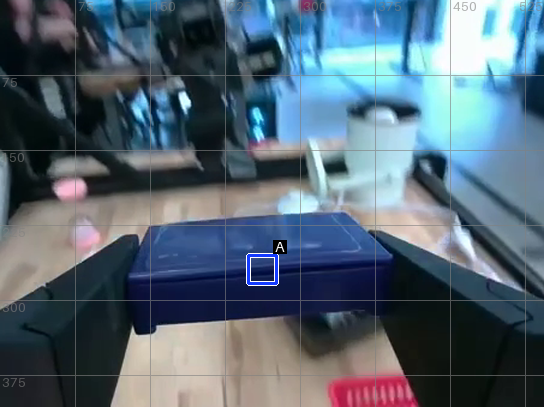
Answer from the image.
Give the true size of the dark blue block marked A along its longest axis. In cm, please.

6.1cm

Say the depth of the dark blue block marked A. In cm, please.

8.9cm

